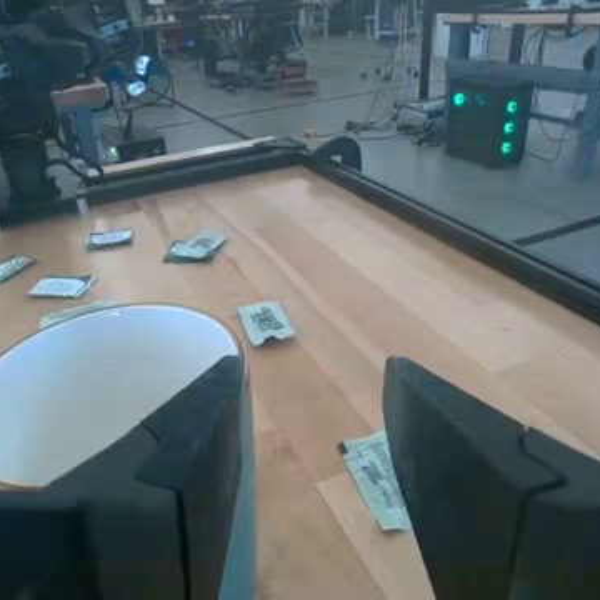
Move the end effector until it points at the mug at (64, 400) — how far in each direction, sideways and vertical? Go 2.9 inches to the left and 1.5 inches down.
What's the remaining forward stroke to the mug at (64, 400)? Roughly 2.2 inches.
